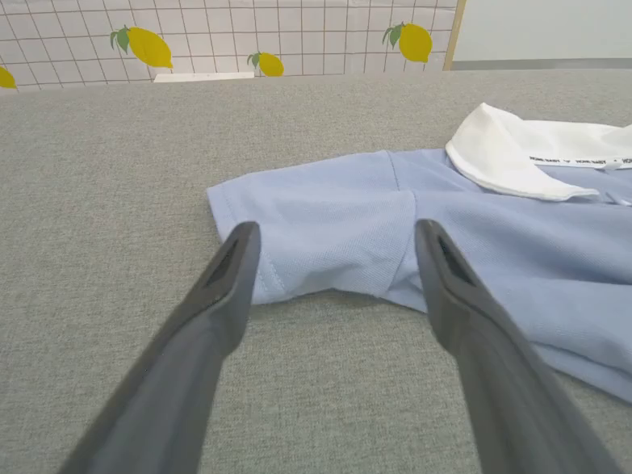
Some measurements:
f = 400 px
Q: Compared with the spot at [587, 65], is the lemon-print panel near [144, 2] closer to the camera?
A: Yes
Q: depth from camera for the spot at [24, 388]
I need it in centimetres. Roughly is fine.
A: Approximately 18 cm
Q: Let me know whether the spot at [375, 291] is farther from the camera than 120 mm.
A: Yes
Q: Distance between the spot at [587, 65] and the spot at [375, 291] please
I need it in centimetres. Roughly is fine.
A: Approximately 135 cm
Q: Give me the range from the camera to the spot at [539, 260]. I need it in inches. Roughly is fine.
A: Approximately 8 in
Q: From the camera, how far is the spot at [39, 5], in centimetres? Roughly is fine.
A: Approximately 72 cm
